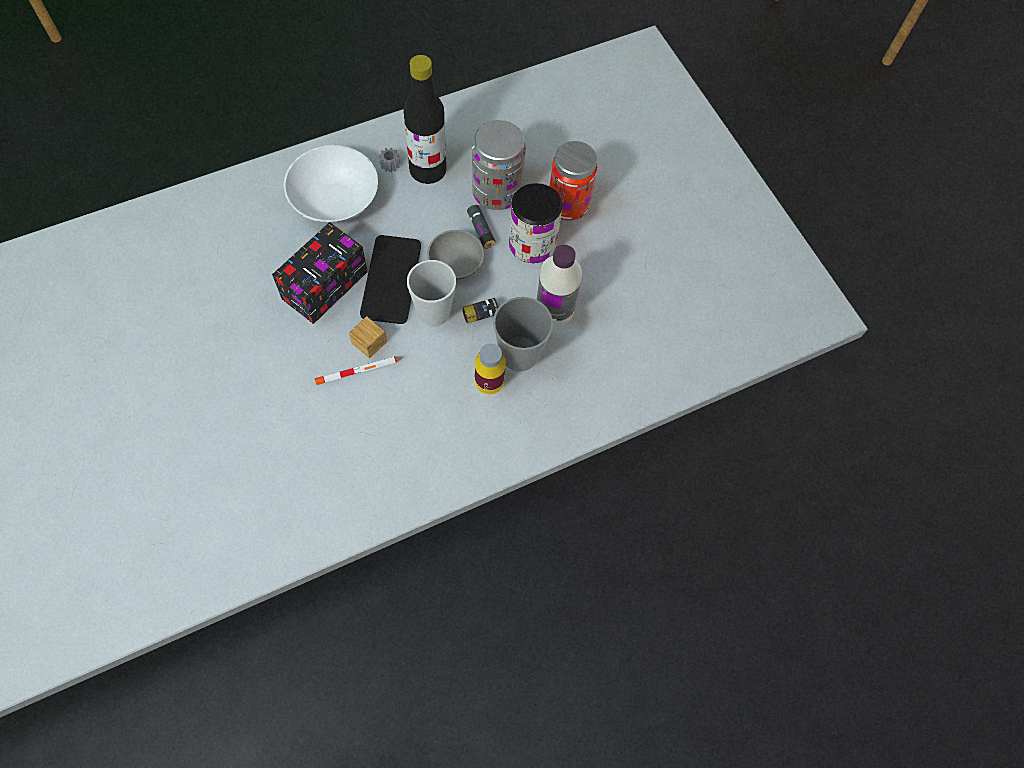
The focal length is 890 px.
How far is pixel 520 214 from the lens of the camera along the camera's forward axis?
1.275m

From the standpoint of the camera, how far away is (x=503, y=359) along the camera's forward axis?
4.016 ft

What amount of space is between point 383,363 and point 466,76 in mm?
1451

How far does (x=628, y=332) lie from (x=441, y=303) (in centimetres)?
28.8

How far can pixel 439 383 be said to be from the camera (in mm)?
1281

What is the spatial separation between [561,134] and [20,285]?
86.9 centimetres

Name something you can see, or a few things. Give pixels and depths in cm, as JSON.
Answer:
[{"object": "bottle", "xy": [560, 284], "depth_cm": 122.6}, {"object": "bowl", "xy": [457, 252], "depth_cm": 136.8}]

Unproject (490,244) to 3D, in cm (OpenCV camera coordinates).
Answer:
(-3.3, -21.5, 136.8)

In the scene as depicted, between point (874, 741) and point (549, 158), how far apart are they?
1333 millimetres

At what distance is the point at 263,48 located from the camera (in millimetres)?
2483

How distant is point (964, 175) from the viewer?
2404 mm

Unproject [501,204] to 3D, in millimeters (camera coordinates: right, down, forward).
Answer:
(-16, -280, 1388)

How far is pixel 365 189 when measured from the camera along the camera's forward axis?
1397 mm

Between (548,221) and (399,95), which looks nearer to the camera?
(548,221)

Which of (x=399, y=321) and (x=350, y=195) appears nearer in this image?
(x=399, y=321)

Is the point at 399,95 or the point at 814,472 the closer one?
the point at 814,472

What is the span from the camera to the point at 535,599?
1891 millimetres

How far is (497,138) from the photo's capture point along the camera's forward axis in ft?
4.287
